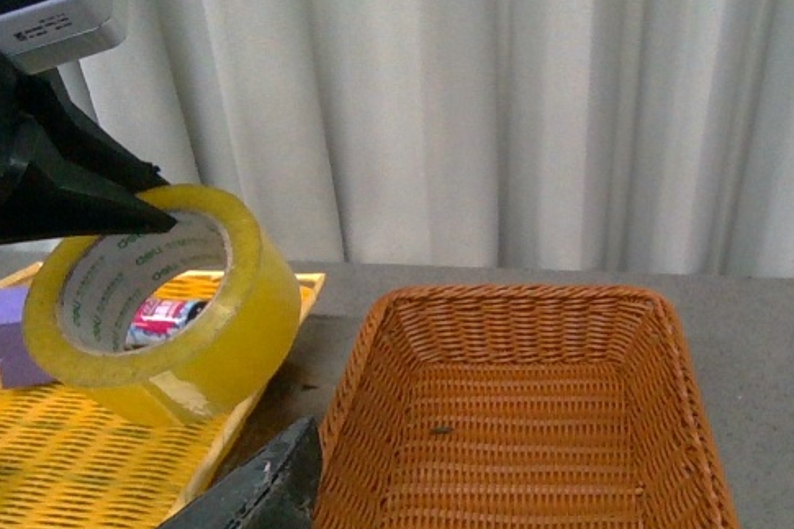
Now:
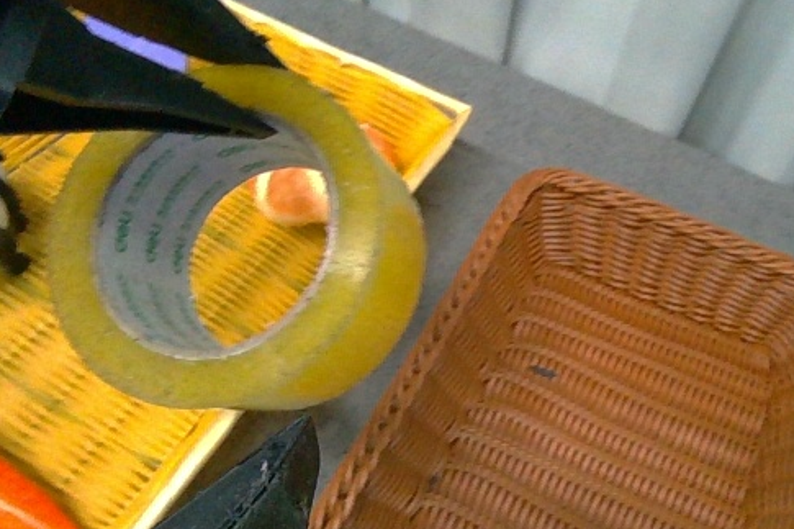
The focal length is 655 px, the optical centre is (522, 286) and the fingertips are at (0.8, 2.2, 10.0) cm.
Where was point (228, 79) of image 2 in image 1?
[147, 192]
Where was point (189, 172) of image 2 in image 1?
[116, 278]
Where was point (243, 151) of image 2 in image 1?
[153, 256]
